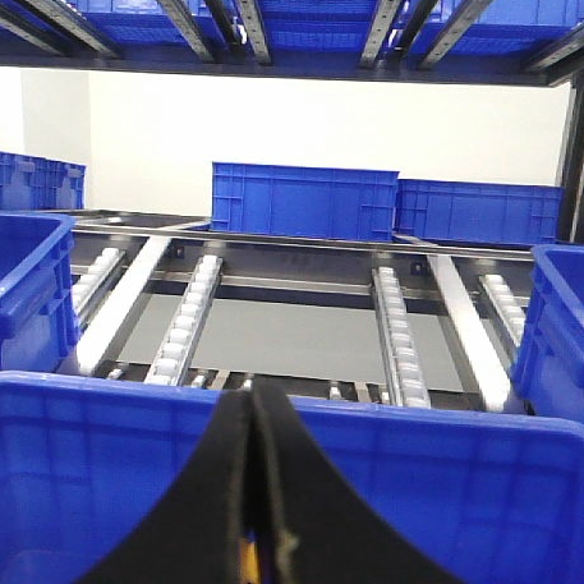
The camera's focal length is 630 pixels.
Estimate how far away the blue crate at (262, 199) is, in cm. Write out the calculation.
Real size ≈ 42.2 cm
Opposite edges: (213, 197), (392, 206)
Apparent size = √((392 − 213)² + (206 − 197)²) = 179 px
Depth = focal length × real size ÷ apparent size = 630 × 42.2 ÷ 179 = 148.5 cm
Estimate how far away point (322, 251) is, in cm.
111.3
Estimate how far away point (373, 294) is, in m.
1.052
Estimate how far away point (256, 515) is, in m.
0.097
